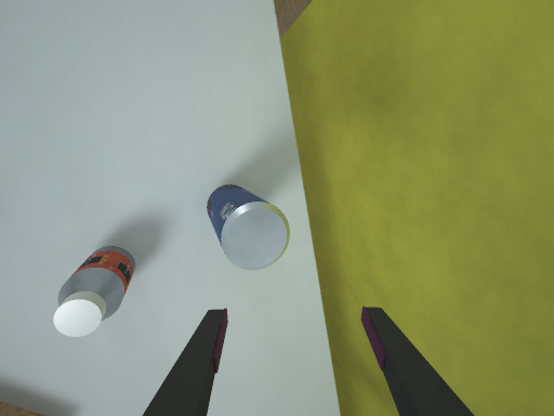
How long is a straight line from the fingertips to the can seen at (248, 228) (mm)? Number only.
77
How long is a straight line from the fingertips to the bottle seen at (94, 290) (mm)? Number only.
173
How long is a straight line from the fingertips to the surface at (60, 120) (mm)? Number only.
281
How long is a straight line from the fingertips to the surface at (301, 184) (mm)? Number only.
229
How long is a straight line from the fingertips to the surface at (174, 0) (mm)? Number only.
311
